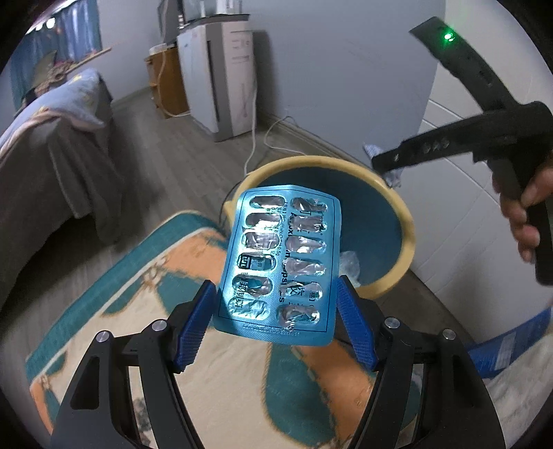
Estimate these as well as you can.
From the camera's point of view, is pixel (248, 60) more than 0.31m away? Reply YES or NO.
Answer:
YES
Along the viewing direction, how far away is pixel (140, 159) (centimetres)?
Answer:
Around 86.8cm
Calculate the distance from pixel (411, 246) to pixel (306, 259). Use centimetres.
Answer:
Around 19.9cm
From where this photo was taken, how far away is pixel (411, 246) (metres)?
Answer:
Around 0.237m
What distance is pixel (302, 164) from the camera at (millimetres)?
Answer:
Around 355mm
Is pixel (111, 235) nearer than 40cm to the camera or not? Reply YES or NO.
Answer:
NO
